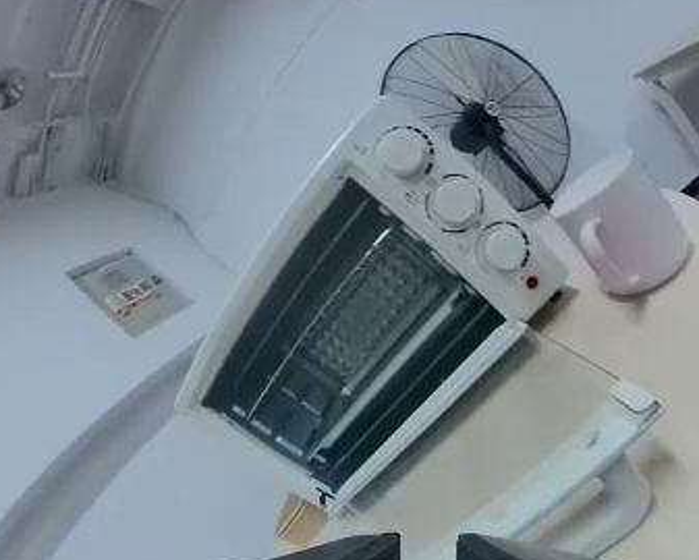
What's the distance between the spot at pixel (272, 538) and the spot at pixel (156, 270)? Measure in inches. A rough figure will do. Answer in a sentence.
The spot at pixel (272, 538) and the spot at pixel (156, 270) sit about 60 in from each other.
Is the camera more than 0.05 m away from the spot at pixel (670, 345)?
yes
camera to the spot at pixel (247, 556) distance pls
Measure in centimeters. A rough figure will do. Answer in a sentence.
In this image, the depth of the spot at pixel (247, 556) is roughly 90 cm.
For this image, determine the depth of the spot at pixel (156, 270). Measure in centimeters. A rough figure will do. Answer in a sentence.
From the viewpoint of this photo, the spot at pixel (156, 270) is 179 cm away.
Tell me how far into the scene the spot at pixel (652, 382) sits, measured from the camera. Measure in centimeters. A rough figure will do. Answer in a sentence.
From the lens, the spot at pixel (652, 382) is about 12 cm away.
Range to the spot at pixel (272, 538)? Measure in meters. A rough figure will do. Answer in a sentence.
The spot at pixel (272, 538) has a depth from the camera of 1.00 m.
